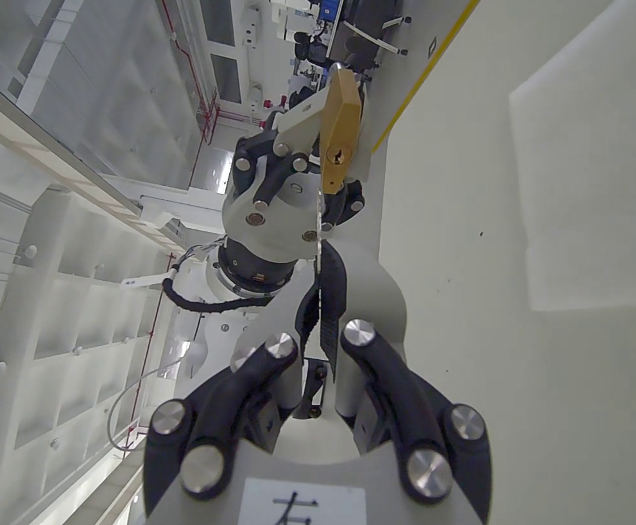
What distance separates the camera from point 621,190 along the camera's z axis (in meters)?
0.179

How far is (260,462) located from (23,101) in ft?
12.436

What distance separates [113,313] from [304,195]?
5.611 meters

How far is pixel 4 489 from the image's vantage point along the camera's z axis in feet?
9.111

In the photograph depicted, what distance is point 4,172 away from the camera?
2.456 meters

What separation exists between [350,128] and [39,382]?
481.0cm

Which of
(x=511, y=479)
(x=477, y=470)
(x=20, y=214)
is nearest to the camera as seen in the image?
(x=477, y=470)

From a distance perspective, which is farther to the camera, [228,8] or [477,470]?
[228,8]

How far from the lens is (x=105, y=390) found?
464.4cm

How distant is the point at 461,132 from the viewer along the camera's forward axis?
14.26 inches

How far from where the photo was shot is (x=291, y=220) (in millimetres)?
199

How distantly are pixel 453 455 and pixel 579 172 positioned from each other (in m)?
0.229

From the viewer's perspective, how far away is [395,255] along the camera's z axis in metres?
0.499

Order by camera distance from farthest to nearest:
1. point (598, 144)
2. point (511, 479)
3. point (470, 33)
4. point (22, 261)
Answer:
1. point (22, 261)
2. point (470, 33)
3. point (511, 479)
4. point (598, 144)

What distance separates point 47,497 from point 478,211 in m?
5.409

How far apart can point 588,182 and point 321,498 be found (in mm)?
248

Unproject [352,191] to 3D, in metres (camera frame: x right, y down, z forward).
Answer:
(0.023, -0.046, 0.199)

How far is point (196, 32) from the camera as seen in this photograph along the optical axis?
4.883 meters

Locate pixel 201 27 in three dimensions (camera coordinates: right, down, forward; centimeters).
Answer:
(-192.6, -393.0, 486.3)

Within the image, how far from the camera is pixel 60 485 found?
354.6cm

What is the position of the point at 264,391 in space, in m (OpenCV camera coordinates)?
(-0.014, 0.034, 0.080)

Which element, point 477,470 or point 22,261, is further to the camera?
point 22,261

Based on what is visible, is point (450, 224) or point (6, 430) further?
point (6, 430)
